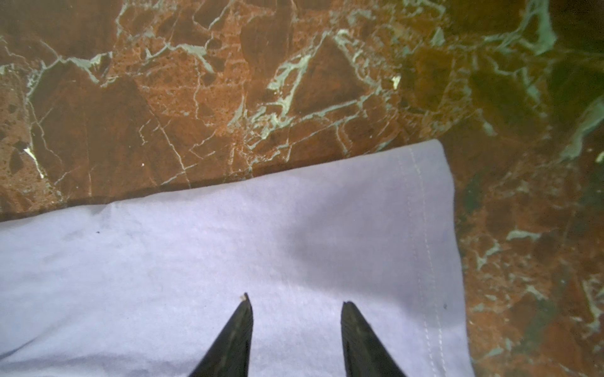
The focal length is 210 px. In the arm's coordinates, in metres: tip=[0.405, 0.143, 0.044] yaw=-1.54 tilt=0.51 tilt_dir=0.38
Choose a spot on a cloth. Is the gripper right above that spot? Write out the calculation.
Cloth: at (126, 279)
Going straight down, the gripper lands at: (302, 281)
Gap right in the picture ≈ -0.121 m
Gap up in the picture ≈ -0.005 m
Picture right, in the arm's axes = (cos(yaw), sin(yaw)) = (cos(-1.54), sin(-1.54)) = (0.031, -1.000)
Picture up, in the arm's axes = (-sin(yaw), cos(yaw)) = (1.000, 0.031)
Move = gap right × picture right + gap up × picture up = -0.121 × (0.031, -1.000) + (-0.005) × (1.000, 0.031) = (-0.009, 0.121) m
Target = tip + move = (0.405, 0.143) + (-0.009, 0.121) = (0.396, 0.264) m
Length of the move = √((-0.009)² + 0.121²) = 0.121 m
Lined up (within 0.02 m)? 0.121 ≥ 0.02, so no
